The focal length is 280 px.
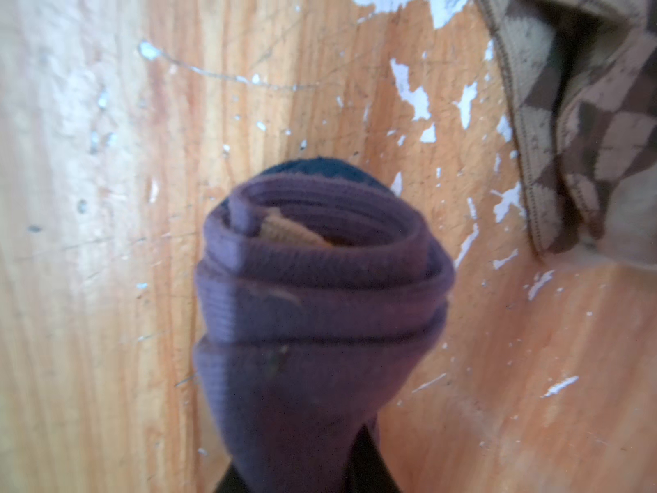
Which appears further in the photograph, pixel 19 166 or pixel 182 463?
pixel 182 463

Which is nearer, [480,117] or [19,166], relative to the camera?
[19,166]

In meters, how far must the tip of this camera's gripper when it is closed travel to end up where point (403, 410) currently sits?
0.07

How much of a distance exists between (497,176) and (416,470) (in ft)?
0.51

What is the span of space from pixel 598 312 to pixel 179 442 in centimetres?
23.9

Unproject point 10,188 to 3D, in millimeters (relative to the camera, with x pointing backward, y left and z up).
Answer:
(-62, 80, 14)

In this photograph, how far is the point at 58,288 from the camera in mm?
73

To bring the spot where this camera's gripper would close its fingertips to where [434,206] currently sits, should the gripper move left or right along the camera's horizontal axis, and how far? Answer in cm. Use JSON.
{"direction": "right", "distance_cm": 5.1}

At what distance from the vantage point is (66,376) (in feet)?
0.26

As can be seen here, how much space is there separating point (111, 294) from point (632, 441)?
41.7 centimetres

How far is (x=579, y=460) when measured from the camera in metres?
0.25

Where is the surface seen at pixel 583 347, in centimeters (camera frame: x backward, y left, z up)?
(-19.2, -16.2, -6.0)

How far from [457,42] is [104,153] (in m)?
0.11

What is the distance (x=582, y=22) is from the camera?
10.2 centimetres

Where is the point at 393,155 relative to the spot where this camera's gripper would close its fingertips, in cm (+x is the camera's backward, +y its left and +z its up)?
(-0.4, -3.2, 7.8)

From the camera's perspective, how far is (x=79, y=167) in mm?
66

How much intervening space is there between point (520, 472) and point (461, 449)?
80 millimetres

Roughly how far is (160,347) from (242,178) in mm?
60

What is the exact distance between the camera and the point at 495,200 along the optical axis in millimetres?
125

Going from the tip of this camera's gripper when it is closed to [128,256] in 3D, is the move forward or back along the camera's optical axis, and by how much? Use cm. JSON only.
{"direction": "back", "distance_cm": 1.8}

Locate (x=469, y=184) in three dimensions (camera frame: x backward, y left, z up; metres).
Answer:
(-0.116, -0.057, 0.024)

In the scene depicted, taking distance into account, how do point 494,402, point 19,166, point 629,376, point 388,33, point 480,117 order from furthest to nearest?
point 629,376
point 494,402
point 480,117
point 388,33
point 19,166

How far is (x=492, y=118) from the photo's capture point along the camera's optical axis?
0.364 feet

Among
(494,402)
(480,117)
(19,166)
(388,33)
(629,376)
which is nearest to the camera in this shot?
(19,166)

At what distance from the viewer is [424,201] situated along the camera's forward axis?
0.11 meters

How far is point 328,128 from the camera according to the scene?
0.09 meters

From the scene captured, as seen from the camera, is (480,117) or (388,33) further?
(480,117)
